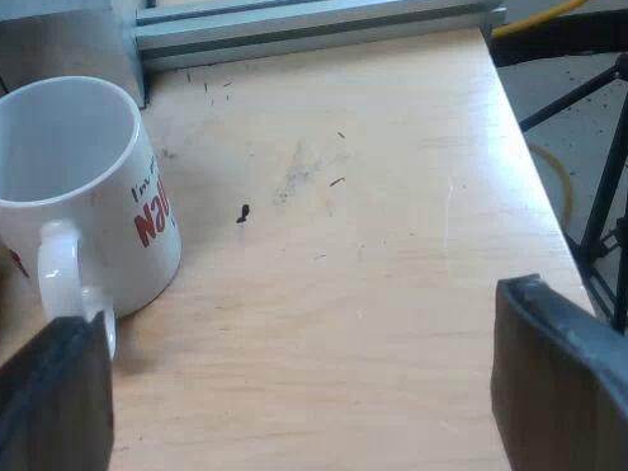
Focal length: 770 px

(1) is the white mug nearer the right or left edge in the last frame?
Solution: left
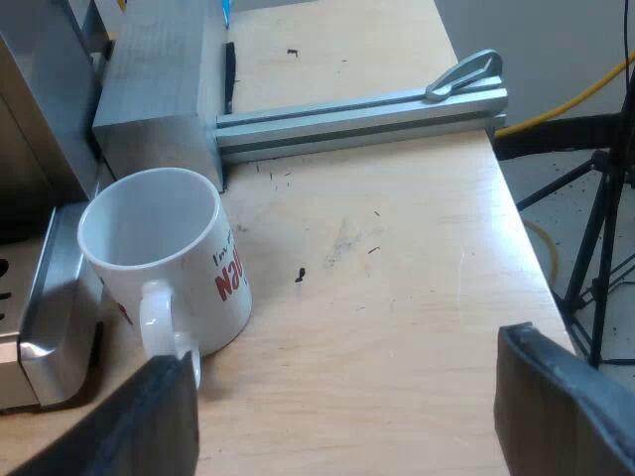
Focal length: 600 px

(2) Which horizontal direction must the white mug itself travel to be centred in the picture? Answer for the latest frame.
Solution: right
